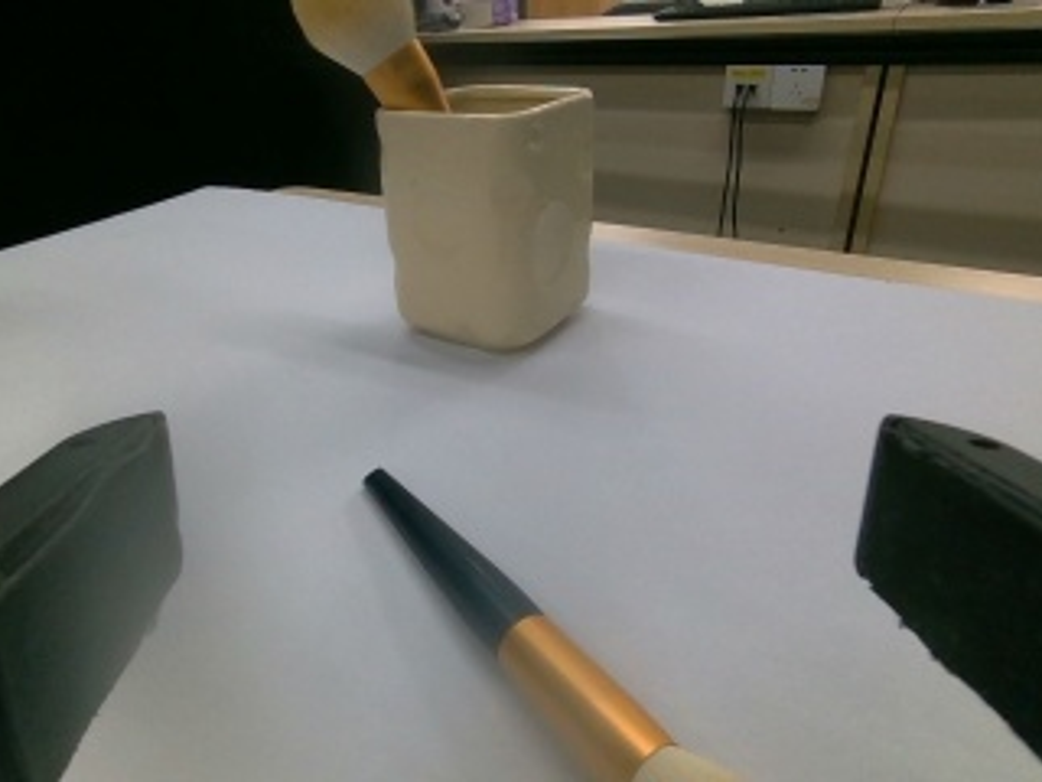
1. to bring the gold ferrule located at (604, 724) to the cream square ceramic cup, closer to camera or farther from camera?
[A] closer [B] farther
B
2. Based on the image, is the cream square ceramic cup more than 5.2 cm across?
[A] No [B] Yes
B
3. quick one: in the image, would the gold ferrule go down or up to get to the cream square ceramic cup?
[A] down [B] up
B
